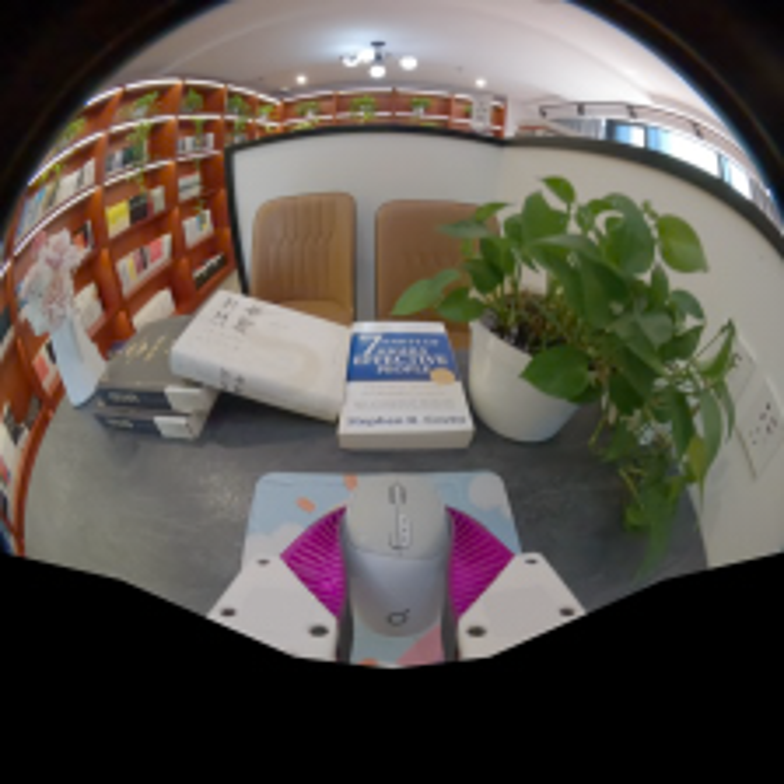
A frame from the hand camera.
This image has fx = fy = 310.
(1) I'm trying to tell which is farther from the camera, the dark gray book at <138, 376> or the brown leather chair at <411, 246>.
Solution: the brown leather chair
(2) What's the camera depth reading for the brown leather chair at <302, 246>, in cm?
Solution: about 103.0 cm
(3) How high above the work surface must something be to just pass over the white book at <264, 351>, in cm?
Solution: about 10.6 cm
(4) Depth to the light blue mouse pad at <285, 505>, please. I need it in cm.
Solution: about 27.0 cm
